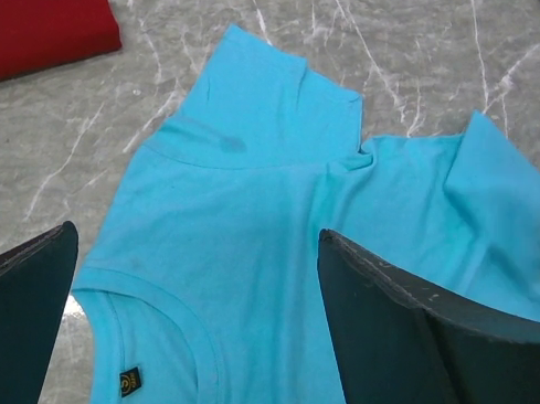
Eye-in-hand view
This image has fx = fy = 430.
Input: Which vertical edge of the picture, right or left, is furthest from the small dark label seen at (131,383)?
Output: Right
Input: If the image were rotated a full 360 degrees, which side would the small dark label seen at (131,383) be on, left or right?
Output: Left
